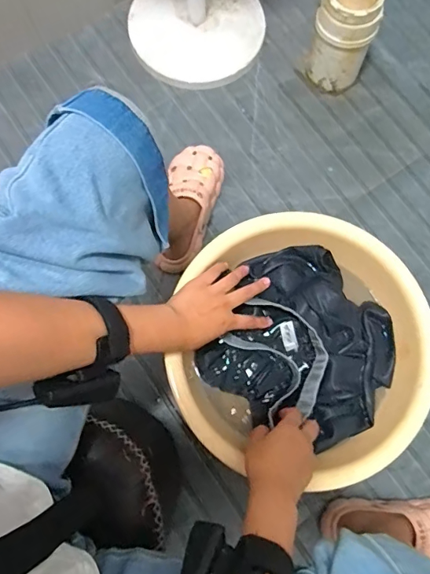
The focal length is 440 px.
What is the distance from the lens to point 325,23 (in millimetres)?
772

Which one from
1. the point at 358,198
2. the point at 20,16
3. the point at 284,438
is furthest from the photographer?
the point at 20,16

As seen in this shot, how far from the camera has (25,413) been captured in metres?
0.402

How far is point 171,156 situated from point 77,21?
1.388 ft

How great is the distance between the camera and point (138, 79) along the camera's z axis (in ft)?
3.008

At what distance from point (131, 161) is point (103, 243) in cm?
7.6

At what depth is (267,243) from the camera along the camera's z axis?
550 mm

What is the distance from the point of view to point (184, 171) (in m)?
0.793

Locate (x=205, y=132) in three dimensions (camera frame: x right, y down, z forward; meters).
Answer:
(-0.018, -0.308, 0.876)

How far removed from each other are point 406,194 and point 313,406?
0.525 m

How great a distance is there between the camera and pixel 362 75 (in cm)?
89.5

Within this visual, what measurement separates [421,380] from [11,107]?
0.911 m

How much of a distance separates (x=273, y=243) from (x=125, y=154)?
23.6 cm

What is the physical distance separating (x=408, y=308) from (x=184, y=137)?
1.793 feet

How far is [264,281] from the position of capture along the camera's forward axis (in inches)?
21.19

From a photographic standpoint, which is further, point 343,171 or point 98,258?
point 343,171

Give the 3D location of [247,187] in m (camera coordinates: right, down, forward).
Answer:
(0.063, -0.194, 0.853)

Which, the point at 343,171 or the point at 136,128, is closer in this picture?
the point at 136,128

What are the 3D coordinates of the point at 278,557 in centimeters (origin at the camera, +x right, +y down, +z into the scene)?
(4.9, 20.7, 33.7)

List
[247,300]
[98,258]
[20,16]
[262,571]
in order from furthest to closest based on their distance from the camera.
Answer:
[20,16] → [247,300] → [98,258] → [262,571]

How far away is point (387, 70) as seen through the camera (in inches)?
35.43

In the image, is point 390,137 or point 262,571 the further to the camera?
point 390,137

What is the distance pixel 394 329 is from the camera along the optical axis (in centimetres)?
55.7
